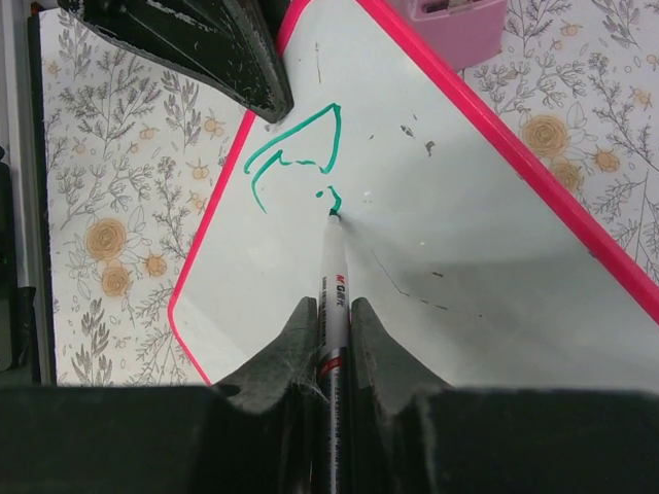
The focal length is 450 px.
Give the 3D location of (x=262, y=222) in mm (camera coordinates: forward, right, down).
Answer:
(228, -34, -12)

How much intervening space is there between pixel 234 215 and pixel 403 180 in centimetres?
11.1

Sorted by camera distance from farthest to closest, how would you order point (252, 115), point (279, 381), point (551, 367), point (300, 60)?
1. point (252, 115)
2. point (300, 60)
3. point (551, 367)
4. point (279, 381)

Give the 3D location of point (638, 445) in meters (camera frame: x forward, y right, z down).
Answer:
(0.030, 0.022, 0.014)

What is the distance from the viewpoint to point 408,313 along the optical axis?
186mm

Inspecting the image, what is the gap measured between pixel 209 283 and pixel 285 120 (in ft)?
0.447

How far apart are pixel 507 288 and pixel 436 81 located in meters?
0.073

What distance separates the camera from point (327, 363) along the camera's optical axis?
11.6 centimetres

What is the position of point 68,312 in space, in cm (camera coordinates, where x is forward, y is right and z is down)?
(40.1, -23.4, 5.9)

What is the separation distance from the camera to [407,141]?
0.158 metres

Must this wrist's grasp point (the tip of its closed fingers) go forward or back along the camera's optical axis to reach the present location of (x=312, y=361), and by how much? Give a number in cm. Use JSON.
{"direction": "back", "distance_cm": 4.6}

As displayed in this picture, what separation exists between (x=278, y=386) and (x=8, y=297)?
426mm

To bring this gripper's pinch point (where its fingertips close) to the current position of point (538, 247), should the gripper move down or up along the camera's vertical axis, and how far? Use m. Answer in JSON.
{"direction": "up", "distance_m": 0.020}

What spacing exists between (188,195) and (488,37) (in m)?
0.298

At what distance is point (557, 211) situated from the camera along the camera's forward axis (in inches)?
5.14

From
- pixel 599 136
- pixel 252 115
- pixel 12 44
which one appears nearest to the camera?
pixel 252 115

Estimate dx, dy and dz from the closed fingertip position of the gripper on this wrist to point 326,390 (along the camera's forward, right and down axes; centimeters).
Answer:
(-4.2, -0.3, 1.5)

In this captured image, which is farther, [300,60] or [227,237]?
[227,237]

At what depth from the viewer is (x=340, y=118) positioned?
173 millimetres

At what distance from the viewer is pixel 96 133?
434mm

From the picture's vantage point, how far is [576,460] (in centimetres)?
3.0

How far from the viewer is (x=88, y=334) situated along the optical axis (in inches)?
15.55

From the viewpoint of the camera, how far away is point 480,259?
15.6 cm

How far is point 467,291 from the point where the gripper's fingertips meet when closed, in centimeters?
5.1

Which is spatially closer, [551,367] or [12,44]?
[551,367]

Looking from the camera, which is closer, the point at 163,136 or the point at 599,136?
the point at 599,136
